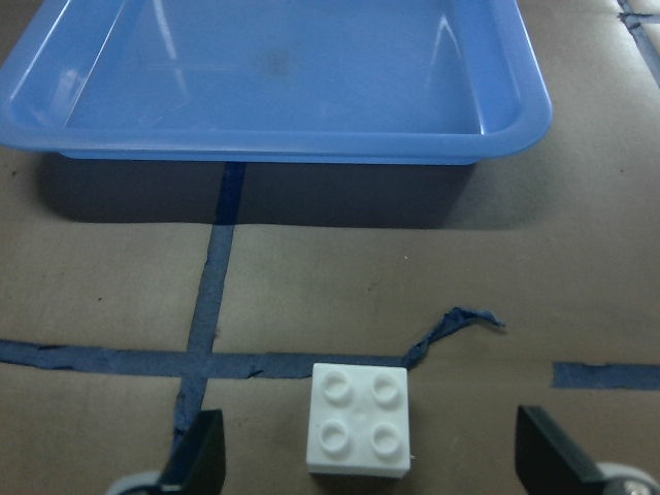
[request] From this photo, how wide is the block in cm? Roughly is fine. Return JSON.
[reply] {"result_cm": 3}
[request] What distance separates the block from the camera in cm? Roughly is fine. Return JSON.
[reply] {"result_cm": 15}
